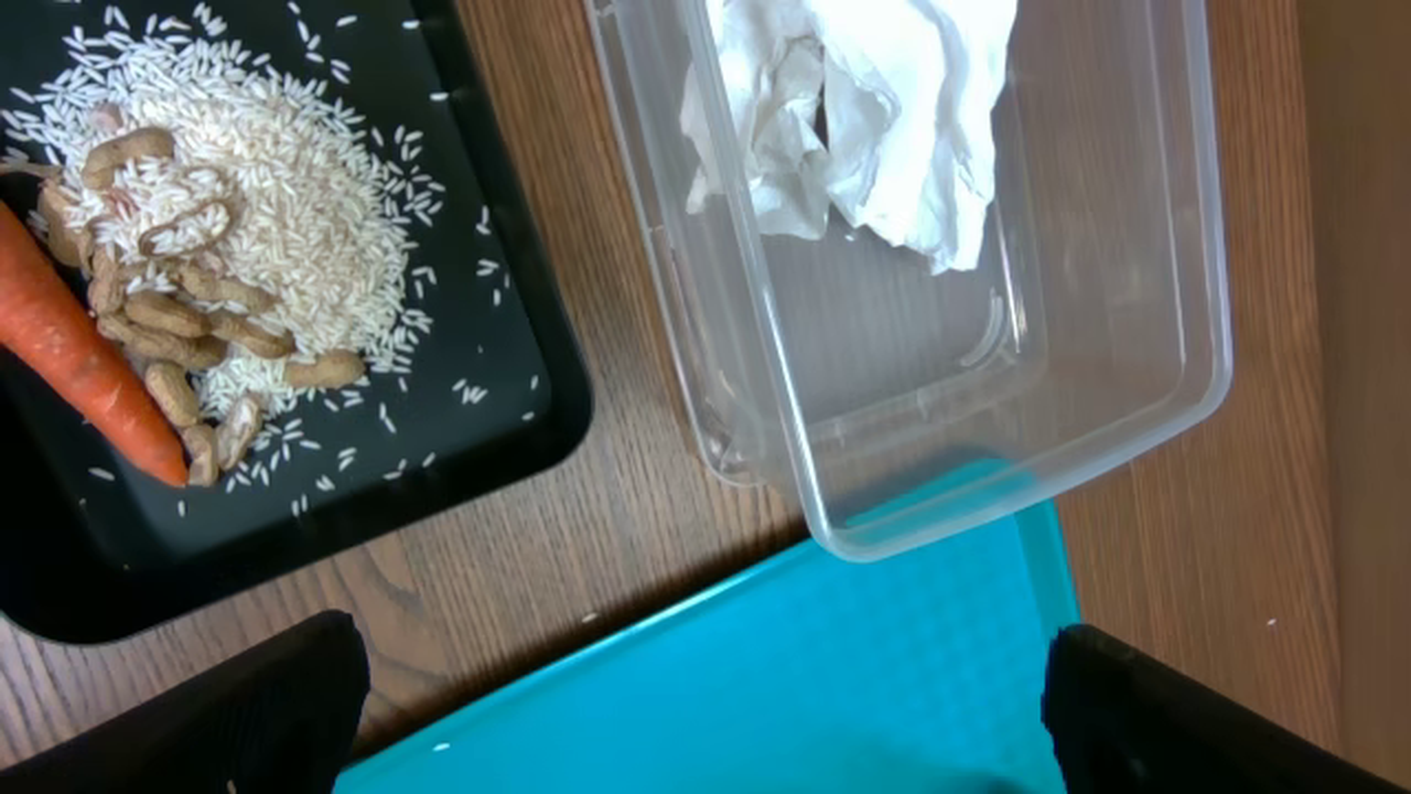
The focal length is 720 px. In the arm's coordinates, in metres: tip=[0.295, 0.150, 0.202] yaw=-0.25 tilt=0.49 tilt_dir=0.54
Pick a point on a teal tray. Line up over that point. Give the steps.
Teal tray: at (841, 676)
Where the gripper would land: (524, 422)
Offset right in the image ≈ 0.150 m
Offset up in the image ≈ -0.132 m
Image right, in the arm's axes = (cos(yaw), sin(yaw)) = (cos(-0.25), sin(-0.25)) = (0.969, -0.247)
Image up, in the arm's axes = (-sin(yaw), cos(yaw)) = (0.247, 0.969)
Move = offset right * image right + offset up * image up = 0.150 * (0.969, -0.247) + (-0.132) * (0.247, 0.969) = (0.113, -0.165) m
New position = tip + move = (0.295, 0.150) + (0.113, -0.165) = (0.408, -0.015) m
Distance to move = sqrt(0.113^2 + (-0.165)^2) = 0.200 m
Lined up to begin with (within 0.02 m)? 0.200 >= 0.02, so no
